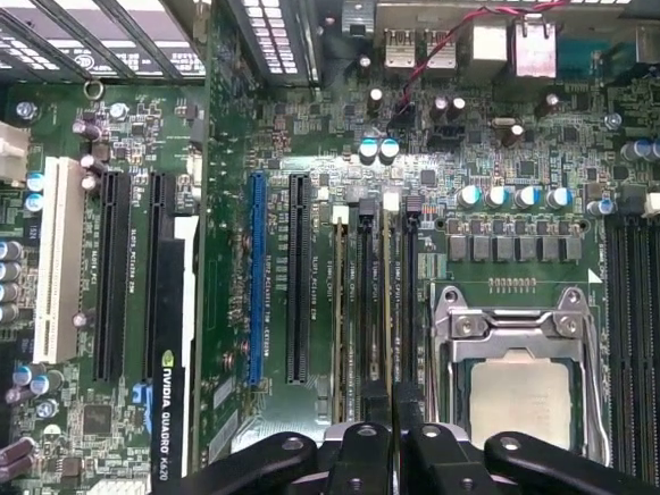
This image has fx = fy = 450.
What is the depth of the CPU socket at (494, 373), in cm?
20.4
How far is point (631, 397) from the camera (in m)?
0.20
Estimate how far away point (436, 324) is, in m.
0.20
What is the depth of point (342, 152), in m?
0.20
